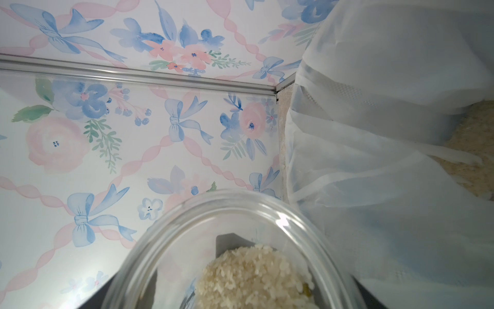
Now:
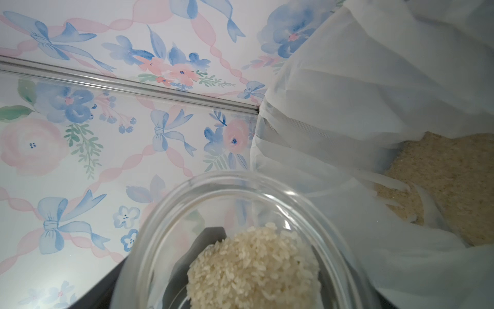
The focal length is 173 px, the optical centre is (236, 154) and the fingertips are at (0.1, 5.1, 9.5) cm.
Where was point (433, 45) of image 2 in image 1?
out of view
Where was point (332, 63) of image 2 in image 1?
out of view
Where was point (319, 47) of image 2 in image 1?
out of view
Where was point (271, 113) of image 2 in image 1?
[310, 79]
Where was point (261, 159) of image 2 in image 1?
[299, 137]
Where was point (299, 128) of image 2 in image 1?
[343, 96]
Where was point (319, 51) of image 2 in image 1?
out of view
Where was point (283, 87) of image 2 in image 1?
[331, 41]
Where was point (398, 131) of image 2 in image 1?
[482, 85]
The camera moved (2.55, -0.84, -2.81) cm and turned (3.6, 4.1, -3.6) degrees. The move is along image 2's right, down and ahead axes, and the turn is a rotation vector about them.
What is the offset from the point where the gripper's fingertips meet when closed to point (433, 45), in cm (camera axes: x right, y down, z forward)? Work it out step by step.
Match in image 1: out of view, so can't triangulate
Estimated depth ≈ 10.9 cm
Right of the camera ≈ 12.4 cm
Down from the camera ≈ -6.4 cm
Offset = (right, down, depth) - fingertips = (12.4, -6.4, 10.9) - (0.1, 5.1, 9.5) = (12.3, -11.5, 1.4) cm
Between the fingers? no
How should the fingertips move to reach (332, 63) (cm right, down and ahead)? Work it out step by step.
Match in image 1: out of view, so can't triangulate
Estimated depth ≈ 14.7 cm
Right of the camera ≈ 8.2 cm
Down from the camera ≈ -7.2 cm
Offset = (right, down, depth) - fingertips = (8.2, -7.2, 14.7) - (0.1, 5.1, 9.5) = (8.1, -12.3, 5.2) cm
Between the fingers? no
